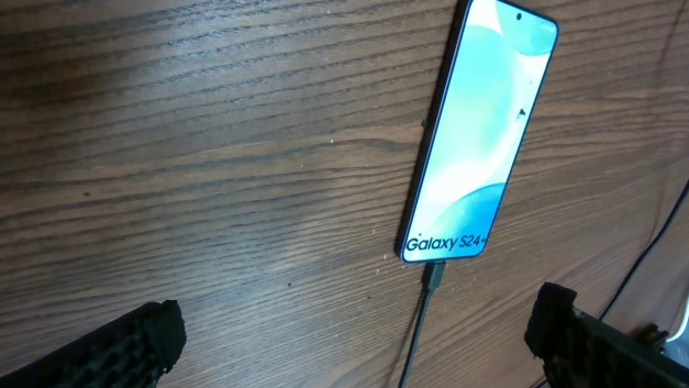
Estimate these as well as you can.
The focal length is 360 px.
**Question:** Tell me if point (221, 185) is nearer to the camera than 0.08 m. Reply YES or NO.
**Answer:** NO.

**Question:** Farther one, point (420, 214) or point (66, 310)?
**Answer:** Point (420, 214).

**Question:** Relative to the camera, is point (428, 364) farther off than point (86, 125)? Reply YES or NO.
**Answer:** YES.

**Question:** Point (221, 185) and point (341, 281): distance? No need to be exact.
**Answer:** 0.10 m.

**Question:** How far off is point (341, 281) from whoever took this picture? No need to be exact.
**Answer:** 0.22 m.

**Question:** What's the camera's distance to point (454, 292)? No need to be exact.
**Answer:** 0.27 m.

